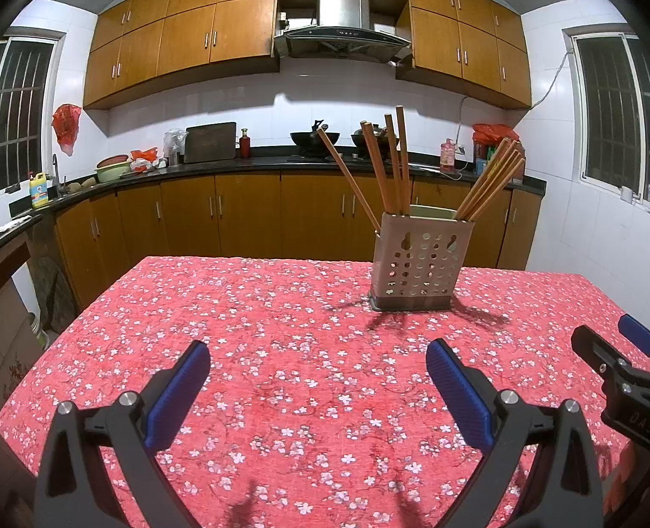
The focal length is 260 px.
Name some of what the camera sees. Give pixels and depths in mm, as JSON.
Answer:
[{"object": "red flowered tablecloth", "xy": [277, 333], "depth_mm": 318}, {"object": "dark counter", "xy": [235, 164], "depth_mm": 1398}]

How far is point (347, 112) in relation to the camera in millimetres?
1737

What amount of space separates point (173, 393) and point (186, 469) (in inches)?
6.11

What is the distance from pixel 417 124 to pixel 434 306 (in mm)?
1915

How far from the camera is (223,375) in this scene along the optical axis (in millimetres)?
248

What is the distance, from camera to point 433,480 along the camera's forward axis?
146mm

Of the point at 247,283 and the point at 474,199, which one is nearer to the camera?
the point at 474,199

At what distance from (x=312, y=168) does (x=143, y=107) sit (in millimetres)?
1688

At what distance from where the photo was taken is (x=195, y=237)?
1.476m

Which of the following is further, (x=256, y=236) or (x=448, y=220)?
(x=256, y=236)

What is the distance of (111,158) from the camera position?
4.751 feet

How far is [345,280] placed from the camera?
451mm

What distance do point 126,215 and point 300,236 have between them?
120.4 cm

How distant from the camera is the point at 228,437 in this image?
18.0cm

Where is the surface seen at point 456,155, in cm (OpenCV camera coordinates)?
(111.3, -92.2, 188.5)

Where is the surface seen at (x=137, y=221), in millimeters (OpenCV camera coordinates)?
(-1228, -286, 1394)

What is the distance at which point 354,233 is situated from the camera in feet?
5.050

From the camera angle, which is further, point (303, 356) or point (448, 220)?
point (448, 220)
